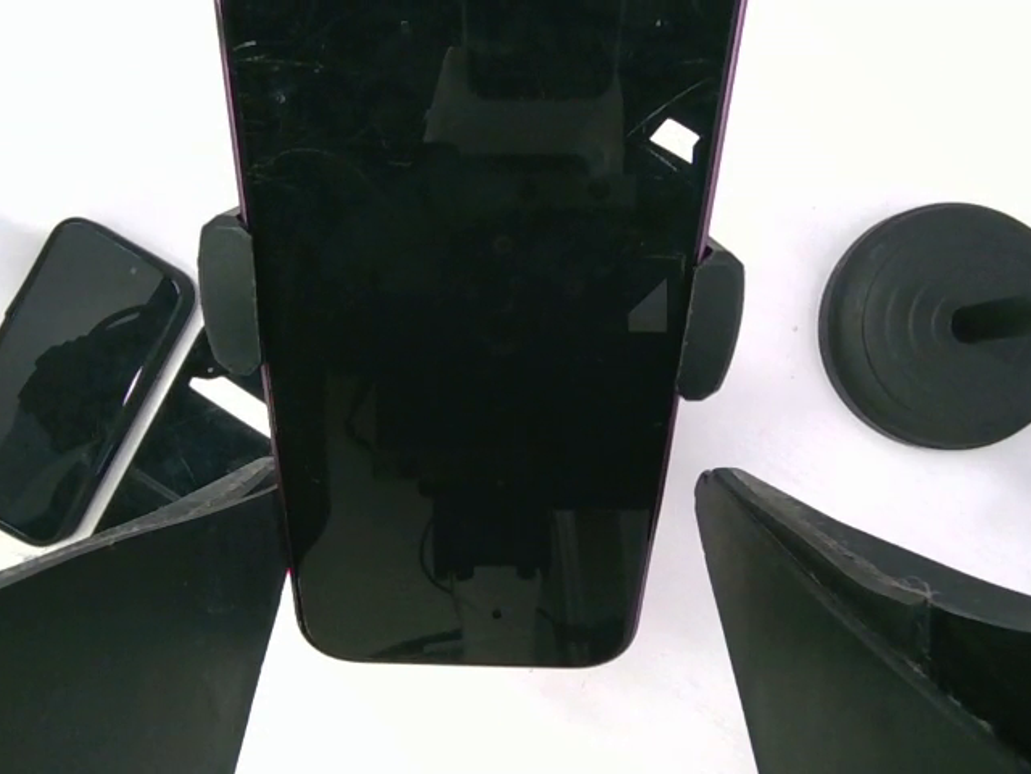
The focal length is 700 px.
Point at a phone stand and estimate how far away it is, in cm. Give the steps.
Position in the image: (957, 310)
Edge pixels: (982, 445), (1026, 225)
Apparent span = sqrt((1026 - 982)**2 + (445 - 225)**2) = 224 px
Physical span ~ 10.1 cm
Depth = focal length * physical span / apparent span = 700 * 10.1 / 224 = 31.6 cm
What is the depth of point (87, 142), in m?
0.34
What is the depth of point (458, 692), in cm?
33.7
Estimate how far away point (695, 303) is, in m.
0.11
